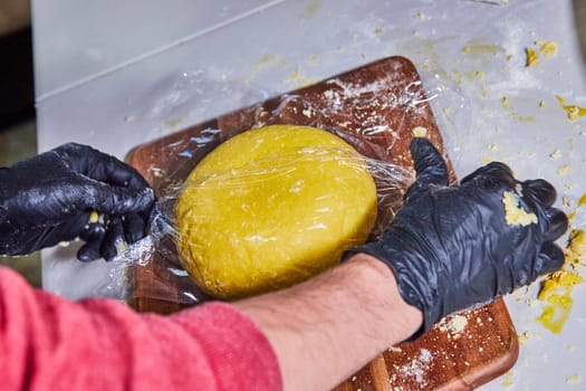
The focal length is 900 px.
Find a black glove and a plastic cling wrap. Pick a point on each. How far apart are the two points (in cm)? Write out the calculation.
Black glove: at (468, 237), depth ≈ 66.0 cm
Plastic cling wrap: at (325, 107), depth ≈ 83.3 cm
Gap across the image ≈ 15.0 cm
Depth gap = 83.3 - 66.0 = 17.3 cm
Distance = sqrt(gap across the image^2 + depth gap^2) = sqrt(15.0^2 + 17.3^2) = 22.9 cm
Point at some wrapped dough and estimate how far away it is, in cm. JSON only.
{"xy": [271, 210], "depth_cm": 71.2}
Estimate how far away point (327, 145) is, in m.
0.75
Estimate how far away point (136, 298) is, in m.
0.80
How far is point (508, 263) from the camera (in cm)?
66.5
